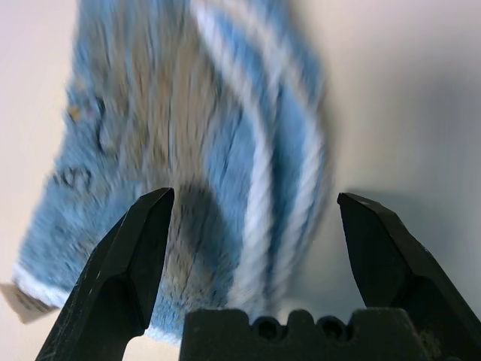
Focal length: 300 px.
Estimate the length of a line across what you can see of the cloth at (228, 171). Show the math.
True span ≈ 13.0 cm
Edges: (65, 132), (324, 195)
Apparent span = √((324 - 65)² + (195 - 132)²) = 267 px
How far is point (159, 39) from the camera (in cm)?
13.0
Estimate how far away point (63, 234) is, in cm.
15.6
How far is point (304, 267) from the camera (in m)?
0.134
